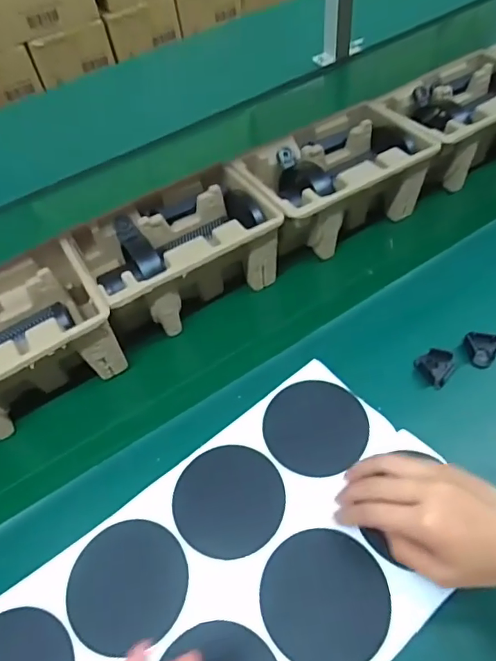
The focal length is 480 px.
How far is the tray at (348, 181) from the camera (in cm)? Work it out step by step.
Edges: (280, 231), (441, 145)
True size ≈ 24.3 cm
Size in the image = √((441 − 280)² + (231 − 145)²) = 183 px
Distance from the camera = focal length × true size ÷ size in the image = 480 × 24.3 ÷ 183 = 63.7 cm
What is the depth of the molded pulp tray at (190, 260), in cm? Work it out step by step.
Edges: (103, 295), (279, 210)
True size ≈ 23.7 cm
Size in the image = √((279 − 103)² + (295 − 210)²) = 195 px
Distance from the camera = focal length × true size ÷ size in the image = 480 × 23.7 ÷ 195 = 58.3 cm
